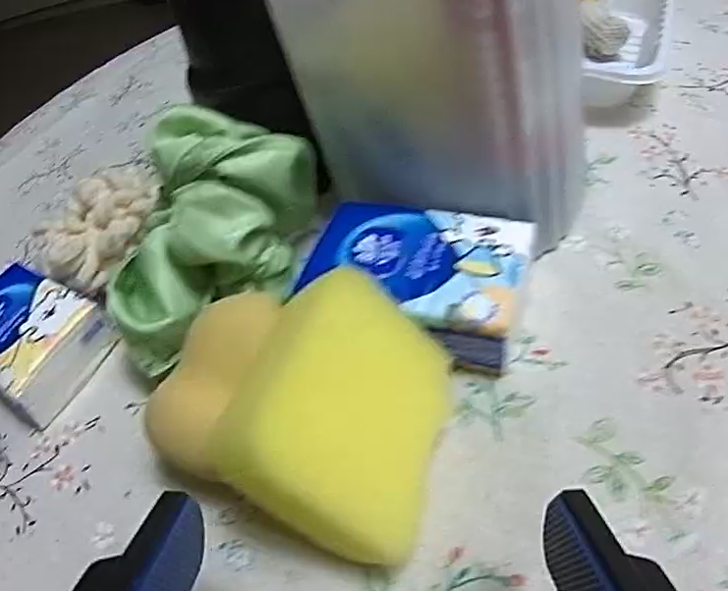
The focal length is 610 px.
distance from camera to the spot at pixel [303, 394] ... 13.8 centimeters
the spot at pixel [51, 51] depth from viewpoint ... 232.6 centimeters
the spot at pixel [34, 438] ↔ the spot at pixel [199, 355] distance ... 9.8 centimeters
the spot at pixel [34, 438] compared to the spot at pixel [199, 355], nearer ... The spot at pixel [199, 355]
